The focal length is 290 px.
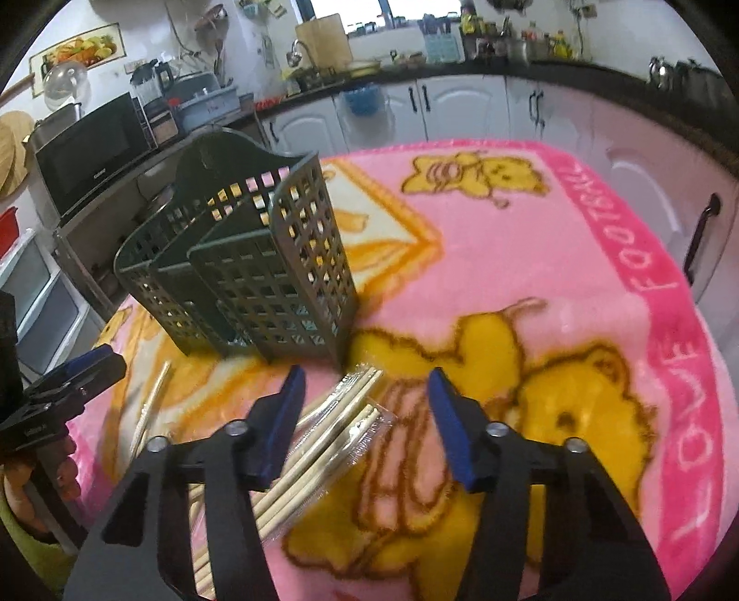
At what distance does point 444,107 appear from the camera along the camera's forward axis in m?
1.04

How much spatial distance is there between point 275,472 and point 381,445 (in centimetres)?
8.8

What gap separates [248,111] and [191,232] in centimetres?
143.3

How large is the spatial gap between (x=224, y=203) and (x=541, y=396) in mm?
255

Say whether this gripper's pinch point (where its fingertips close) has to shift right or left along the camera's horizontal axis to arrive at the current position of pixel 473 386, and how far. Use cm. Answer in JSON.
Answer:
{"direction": "right", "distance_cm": 6.2}

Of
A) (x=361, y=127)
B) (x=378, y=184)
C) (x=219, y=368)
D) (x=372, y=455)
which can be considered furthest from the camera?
(x=361, y=127)

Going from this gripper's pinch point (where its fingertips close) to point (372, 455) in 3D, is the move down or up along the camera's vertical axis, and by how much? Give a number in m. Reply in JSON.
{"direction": "down", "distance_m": 0.047}

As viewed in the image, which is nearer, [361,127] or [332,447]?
[332,447]

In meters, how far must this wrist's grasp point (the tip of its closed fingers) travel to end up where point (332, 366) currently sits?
0.07

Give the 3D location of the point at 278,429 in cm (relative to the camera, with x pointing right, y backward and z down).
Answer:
(-2.8, -8.2, 4.0)

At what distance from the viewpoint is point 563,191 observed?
28.4 centimetres

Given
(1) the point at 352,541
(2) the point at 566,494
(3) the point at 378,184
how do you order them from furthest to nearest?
(3) the point at 378,184, (1) the point at 352,541, (2) the point at 566,494

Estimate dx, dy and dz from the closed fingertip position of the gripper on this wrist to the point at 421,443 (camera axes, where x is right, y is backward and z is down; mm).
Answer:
(29, -11, 40)

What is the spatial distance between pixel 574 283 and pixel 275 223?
218 mm

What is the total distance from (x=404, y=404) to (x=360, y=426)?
0.03m

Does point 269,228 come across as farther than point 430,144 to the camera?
No

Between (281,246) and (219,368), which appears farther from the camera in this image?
(219,368)

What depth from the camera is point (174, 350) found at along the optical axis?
0.802 ft

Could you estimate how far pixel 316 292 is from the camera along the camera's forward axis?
0.15m

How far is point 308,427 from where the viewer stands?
158mm

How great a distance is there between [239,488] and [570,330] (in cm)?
18.7

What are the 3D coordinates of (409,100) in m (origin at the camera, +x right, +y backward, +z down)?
(0.196, -1.048, -0.928)

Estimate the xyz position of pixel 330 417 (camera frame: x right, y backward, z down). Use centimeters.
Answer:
(-2.2, -15.6, 6.7)

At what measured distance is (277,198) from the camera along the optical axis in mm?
116

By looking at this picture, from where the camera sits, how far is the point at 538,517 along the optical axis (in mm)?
88

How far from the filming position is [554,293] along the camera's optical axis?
0.595 ft

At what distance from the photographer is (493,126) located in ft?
3.37
